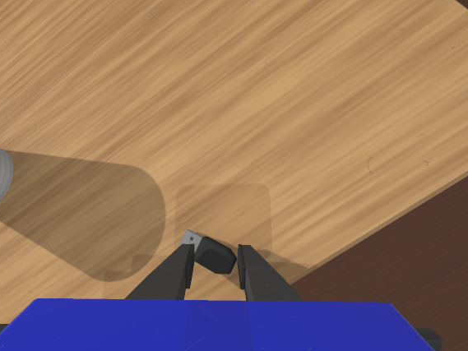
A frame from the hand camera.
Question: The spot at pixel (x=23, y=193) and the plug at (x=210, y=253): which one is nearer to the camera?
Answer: plug at (x=210, y=253)

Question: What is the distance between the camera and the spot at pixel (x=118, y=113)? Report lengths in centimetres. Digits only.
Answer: 22.1

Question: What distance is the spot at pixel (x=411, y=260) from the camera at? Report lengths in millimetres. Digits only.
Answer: 750

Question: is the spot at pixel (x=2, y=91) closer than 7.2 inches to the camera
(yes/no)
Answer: no

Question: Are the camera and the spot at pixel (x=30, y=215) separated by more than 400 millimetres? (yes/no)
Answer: no

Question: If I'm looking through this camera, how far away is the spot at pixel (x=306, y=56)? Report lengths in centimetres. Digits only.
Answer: 19.0

